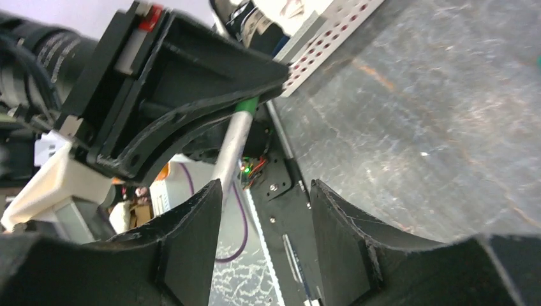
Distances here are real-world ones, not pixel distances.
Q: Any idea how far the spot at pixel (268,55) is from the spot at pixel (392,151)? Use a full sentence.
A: Between the spot at pixel (268,55) and the spot at pixel (392,151), the distance is 20.3 cm.
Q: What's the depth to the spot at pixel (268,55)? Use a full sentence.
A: Measured from the camera, the spot at pixel (268,55) is 37.7 cm away.
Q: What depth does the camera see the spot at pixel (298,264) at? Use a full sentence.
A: The spot at pixel (298,264) is at a depth of 40.5 cm.
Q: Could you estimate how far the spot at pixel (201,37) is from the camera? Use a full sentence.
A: From the lens, the spot at pixel (201,37) is about 17.3 cm away.
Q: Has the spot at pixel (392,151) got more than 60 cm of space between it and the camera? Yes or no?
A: no
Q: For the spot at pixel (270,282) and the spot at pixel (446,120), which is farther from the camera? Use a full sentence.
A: Comparing how far the spot at pixel (270,282) and the spot at pixel (446,120) are from the camera, the farther is the spot at pixel (270,282).
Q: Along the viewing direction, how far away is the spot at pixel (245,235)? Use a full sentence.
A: The distance between the lens and the spot at pixel (245,235) is 49.8 cm.
